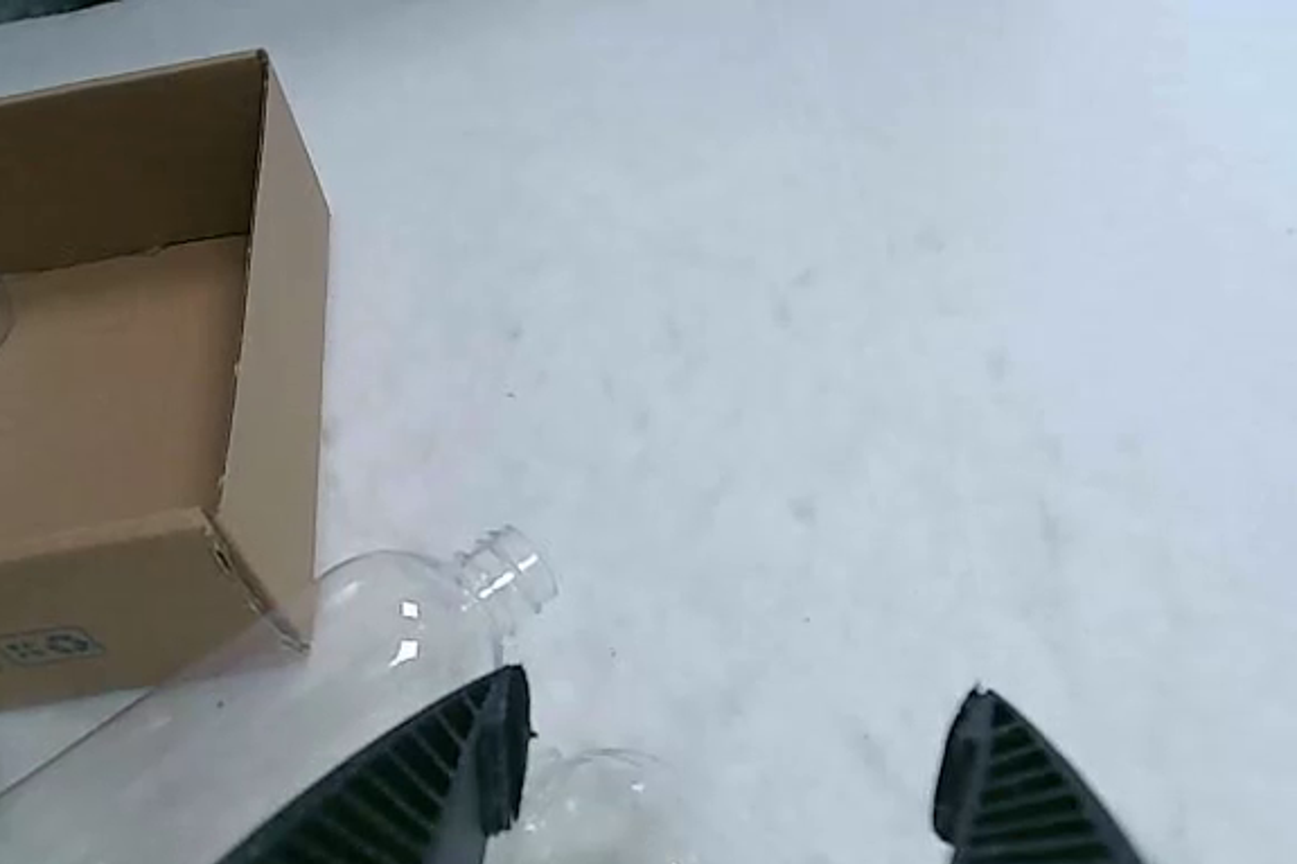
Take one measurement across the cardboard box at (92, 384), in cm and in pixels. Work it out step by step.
Physical span ≈ 15.5 cm
Edge pixels: (77, 694), (107, 79)
Span in pixels = √((107 - 77)² + (694 - 79)²) = 616 px
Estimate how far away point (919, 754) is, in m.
0.198
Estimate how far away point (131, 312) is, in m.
0.293
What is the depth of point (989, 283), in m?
0.258
